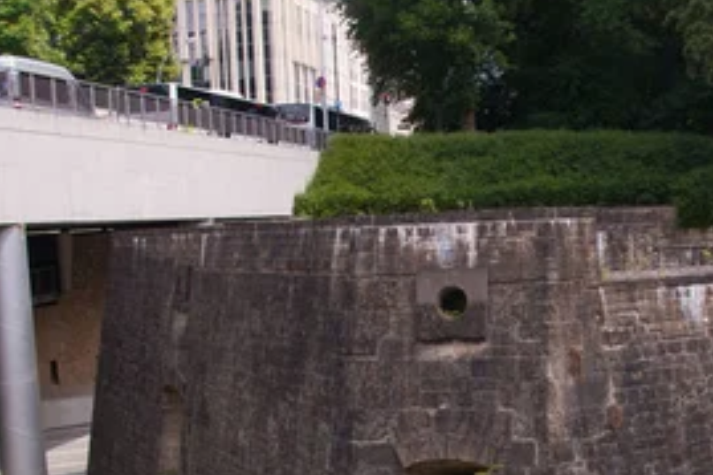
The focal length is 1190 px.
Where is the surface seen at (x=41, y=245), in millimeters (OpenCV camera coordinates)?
(-8383, 280, 33643)

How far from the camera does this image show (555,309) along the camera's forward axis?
39.4 feet

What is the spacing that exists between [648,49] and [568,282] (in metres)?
30.5

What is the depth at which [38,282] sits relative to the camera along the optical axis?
32616 mm

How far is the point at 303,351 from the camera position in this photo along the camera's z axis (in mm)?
14099

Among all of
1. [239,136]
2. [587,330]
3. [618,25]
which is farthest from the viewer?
[618,25]

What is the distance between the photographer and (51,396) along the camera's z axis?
110 ft

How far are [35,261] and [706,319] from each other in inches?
914

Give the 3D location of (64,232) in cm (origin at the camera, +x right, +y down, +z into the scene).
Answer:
(-710, -7, 3079)

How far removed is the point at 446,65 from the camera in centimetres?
4377

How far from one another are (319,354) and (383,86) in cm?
3431

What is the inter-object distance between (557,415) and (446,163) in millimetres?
28974

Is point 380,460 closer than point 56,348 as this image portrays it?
Yes

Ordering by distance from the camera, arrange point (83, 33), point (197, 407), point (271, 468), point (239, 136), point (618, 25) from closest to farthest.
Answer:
1. point (271, 468)
2. point (197, 407)
3. point (239, 136)
4. point (618, 25)
5. point (83, 33)

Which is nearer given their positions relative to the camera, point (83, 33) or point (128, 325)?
point (128, 325)

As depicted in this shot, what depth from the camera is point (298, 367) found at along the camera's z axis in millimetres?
14194

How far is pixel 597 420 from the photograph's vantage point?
1220 centimetres

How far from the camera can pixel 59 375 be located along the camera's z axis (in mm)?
33823

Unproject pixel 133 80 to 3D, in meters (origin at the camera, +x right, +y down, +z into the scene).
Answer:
(-9.37, -6.60, 53.63)

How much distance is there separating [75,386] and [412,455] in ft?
76.6

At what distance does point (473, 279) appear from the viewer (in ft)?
40.1

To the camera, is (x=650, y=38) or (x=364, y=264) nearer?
(x=364, y=264)

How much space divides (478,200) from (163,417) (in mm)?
21251
